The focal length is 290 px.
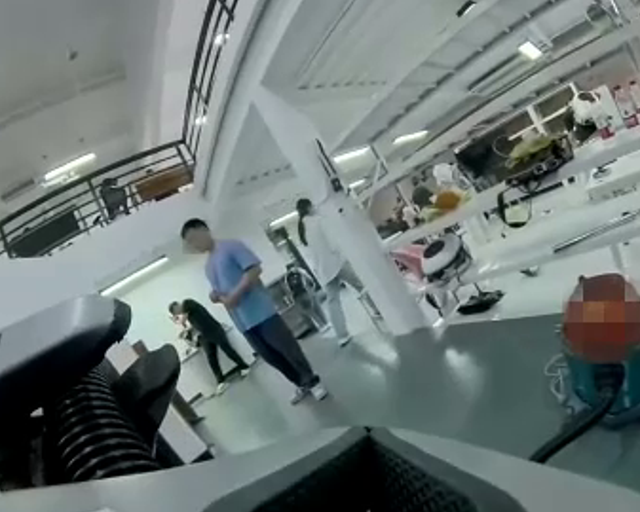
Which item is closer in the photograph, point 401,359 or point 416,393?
point 416,393

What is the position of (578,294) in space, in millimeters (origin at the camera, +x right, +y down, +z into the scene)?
(795, 106, 668)

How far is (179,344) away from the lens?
14.283 feet

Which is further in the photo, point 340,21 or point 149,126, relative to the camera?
point 149,126

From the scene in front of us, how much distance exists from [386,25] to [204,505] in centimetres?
344.5

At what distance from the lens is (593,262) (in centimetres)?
167.4

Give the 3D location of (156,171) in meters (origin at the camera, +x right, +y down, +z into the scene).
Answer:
(-2.569, -1.337, 4.284)

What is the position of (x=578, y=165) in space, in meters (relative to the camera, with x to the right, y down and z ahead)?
(1.111, -0.434, 0.941)

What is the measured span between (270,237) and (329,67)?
3.465m

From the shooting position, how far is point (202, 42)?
2.853 metres

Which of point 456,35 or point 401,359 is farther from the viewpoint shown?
point 401,359

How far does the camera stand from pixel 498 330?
1.465 m

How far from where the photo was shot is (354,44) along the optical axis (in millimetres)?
2609

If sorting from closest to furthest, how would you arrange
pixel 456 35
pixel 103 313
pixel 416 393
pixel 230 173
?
pixel 103 313, pixel 456 35, pixel 416 393, pixel 230 173

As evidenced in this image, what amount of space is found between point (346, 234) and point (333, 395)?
4.148 feet

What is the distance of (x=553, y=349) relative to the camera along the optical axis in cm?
102.7

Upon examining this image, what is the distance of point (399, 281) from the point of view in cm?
220.5

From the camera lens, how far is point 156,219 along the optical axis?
4.135m

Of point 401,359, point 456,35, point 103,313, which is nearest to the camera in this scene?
point 103,313

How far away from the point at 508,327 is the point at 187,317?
14.641 feet

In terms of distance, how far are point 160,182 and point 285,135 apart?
3.011 meters

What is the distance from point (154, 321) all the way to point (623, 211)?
5.587 meters

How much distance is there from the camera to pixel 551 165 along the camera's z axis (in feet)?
3.354
